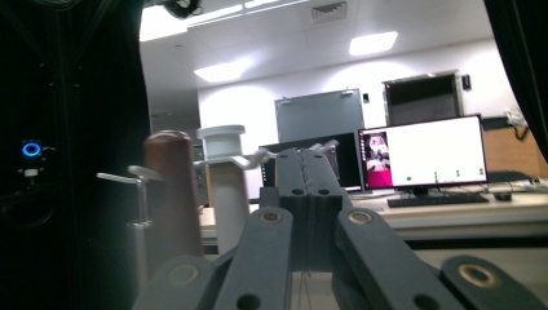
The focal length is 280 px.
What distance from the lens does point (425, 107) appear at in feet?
12.709

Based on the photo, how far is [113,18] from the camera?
131.9 cm

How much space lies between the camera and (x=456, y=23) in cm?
336.4

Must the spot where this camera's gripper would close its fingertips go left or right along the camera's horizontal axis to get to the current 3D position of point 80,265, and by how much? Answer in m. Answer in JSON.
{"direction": "left", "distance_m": 0.860}

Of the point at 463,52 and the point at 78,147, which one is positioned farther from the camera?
the point at 463,52

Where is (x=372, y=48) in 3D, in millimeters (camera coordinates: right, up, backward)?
(1355, 1441, -3812)

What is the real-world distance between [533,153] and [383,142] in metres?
2.533

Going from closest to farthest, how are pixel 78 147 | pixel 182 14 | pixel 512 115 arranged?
1. pixel 78 147
2. pixel 182 14
3. pixel 512 115

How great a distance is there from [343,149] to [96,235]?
134.4 cm

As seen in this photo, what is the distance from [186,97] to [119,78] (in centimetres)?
381.5

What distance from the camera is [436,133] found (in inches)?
56.28

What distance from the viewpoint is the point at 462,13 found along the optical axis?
3.166 m

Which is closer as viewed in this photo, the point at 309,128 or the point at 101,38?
the point at 101,38

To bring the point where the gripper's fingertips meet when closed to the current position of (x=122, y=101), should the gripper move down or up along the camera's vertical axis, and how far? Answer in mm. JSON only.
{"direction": "up", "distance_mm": 253}

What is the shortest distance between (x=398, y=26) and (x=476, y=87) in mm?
1388

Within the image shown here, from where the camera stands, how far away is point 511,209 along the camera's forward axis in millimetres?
1139

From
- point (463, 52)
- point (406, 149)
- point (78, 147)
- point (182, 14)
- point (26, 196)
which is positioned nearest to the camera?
point (26, 196)

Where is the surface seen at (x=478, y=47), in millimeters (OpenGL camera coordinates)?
(2711, 1413, -3676)

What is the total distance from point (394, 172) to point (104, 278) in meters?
1.524

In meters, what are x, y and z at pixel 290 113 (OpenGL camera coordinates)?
(0.262, 0.641, -4.389)

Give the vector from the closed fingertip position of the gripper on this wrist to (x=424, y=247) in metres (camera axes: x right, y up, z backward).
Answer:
(0.480, -0.295, -0.791)

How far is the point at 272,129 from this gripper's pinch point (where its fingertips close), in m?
4.353

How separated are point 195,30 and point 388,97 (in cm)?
271.3

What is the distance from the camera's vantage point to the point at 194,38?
335.4cm

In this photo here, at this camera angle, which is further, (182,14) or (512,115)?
(512,115)

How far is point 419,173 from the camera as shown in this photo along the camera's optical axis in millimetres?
1469

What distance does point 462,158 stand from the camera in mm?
1397
